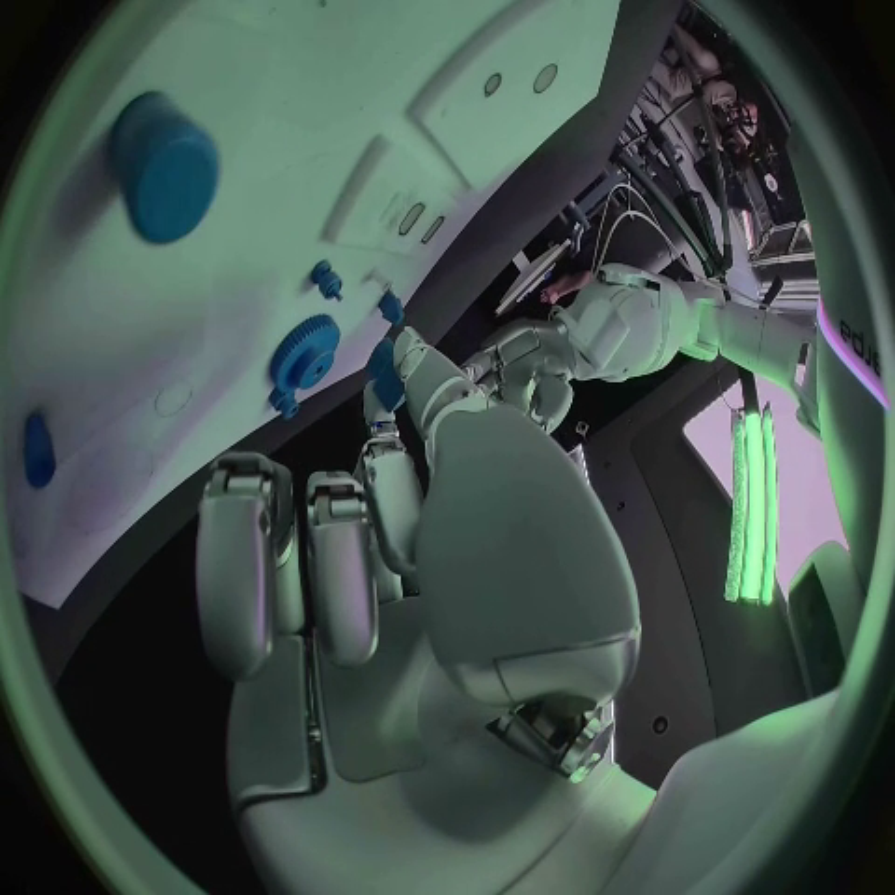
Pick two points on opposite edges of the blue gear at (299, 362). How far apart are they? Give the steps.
Actual size: about 5.8 cm
Edges: (276, 386), (337, 325)
Apparent size = sqrt((337 - 276)^2 + (386 - 325)^2) = 86 px
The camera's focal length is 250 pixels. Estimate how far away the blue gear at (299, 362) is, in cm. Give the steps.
Depth = focal length * actual size / apparent size = 250 * 5.8 / 86 = 16.9 cm
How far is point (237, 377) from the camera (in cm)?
12.9
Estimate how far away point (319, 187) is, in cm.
8.2
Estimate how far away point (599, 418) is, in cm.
274.9
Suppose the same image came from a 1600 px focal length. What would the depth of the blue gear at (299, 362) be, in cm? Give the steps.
Depth = focal length * actual size / apparent size = 1600 * 5.8 / 86 = 107.9 cm
